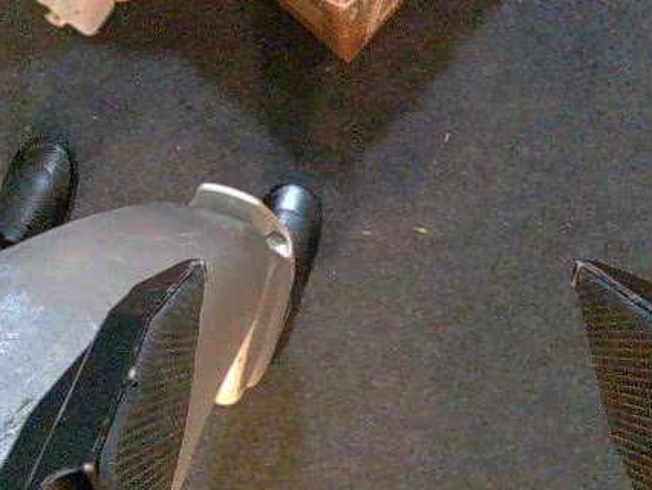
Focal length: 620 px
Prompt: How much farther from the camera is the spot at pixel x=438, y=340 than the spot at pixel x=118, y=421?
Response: The gap is 56.5 cm.

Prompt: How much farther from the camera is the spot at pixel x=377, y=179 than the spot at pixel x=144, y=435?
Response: The gap is 54.0 cm.

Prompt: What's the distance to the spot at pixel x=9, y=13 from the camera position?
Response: Roughly 62.2 cm.

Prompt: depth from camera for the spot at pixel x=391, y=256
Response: That's 63.1 cm.

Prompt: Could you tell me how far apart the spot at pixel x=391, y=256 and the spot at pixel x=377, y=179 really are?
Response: About 8.0 cm, straight-line.

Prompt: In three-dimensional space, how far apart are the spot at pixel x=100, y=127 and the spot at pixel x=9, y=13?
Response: Roughly 15.2 cm.

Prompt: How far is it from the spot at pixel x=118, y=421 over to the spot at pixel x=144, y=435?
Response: roughly 0.8 cm

